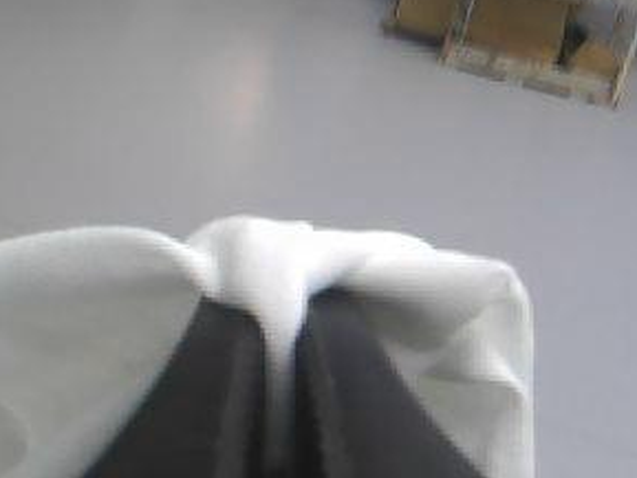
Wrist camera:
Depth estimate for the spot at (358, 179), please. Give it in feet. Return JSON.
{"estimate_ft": 10.7}

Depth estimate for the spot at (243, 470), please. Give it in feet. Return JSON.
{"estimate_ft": 0.3}

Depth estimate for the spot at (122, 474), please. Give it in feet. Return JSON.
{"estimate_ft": 0.3}

